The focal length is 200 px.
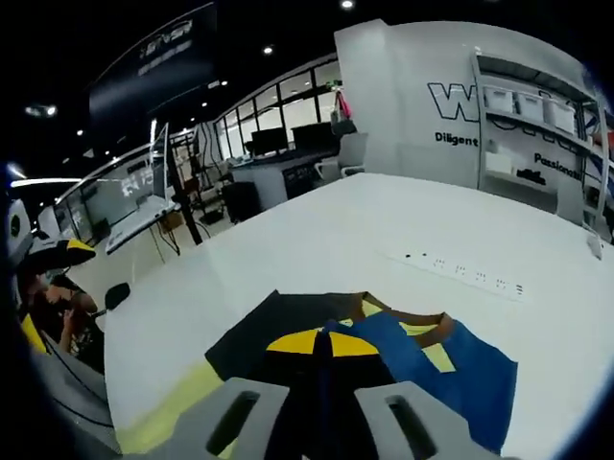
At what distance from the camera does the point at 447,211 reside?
48.1 centimetres

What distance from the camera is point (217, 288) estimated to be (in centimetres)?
33.1

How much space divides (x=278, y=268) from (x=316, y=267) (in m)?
0.07

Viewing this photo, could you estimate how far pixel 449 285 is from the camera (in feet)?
0.86

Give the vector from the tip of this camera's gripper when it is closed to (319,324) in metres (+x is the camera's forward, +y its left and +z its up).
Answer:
(0.116, 0.010, -0.052)

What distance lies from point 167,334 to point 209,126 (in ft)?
18.23

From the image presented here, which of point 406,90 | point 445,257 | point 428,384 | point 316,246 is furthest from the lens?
point 406,90

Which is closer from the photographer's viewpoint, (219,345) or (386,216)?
(219,345)

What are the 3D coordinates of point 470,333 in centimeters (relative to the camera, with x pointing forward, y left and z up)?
(17.7, -18.5, -11.4)

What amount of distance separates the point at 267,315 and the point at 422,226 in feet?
1.24

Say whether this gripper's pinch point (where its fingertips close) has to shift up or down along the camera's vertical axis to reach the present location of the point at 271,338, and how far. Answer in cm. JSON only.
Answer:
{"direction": "down", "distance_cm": 6.8}

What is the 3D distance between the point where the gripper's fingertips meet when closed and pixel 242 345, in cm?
16.5

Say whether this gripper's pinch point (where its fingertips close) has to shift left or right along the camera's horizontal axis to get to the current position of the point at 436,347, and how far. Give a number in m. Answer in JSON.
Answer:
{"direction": "right", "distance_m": 0.121}

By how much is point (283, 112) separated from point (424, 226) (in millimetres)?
3729

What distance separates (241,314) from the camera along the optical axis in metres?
0.28

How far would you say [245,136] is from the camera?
3878mm

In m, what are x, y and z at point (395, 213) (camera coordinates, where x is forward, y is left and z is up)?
(0.503, -0.201, 0.072)

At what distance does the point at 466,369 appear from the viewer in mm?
140

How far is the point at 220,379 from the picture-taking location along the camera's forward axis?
0.580 feet

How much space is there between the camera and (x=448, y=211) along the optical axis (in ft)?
1.57

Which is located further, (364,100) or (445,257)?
(364,100)

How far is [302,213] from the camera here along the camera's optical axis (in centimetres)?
58.4

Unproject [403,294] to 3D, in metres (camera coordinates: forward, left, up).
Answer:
(0.269, -0.122, -0.078)

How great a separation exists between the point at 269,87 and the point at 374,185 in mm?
3758

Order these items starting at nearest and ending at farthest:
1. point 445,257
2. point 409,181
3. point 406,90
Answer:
point 445,257 < point 409,181 < point 406,90

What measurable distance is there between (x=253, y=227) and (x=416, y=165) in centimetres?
92.6

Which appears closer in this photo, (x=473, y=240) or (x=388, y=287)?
(x=388, y=287)
